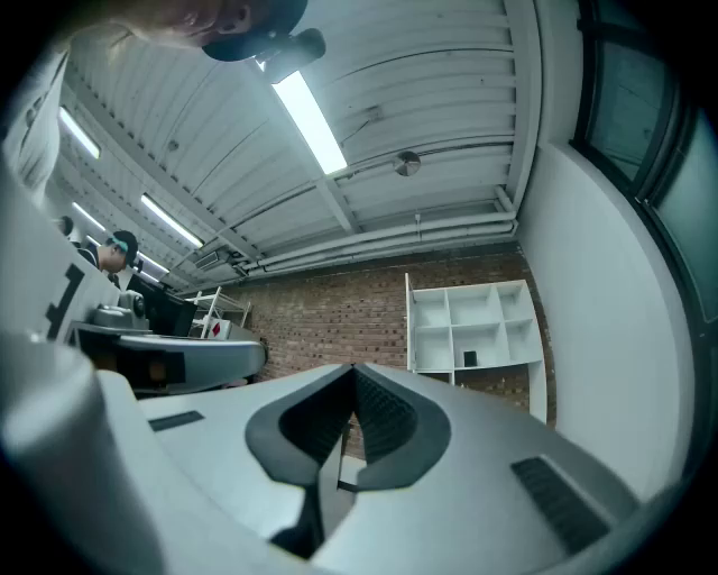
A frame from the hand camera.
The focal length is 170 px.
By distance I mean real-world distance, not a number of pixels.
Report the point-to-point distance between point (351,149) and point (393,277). 1.37 m
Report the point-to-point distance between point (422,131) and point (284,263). 2.26 m
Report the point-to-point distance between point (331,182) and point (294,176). 0.42 m
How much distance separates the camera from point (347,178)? 1.55 m
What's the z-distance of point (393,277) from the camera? 1.90 m
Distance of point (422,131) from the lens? 1.07 m
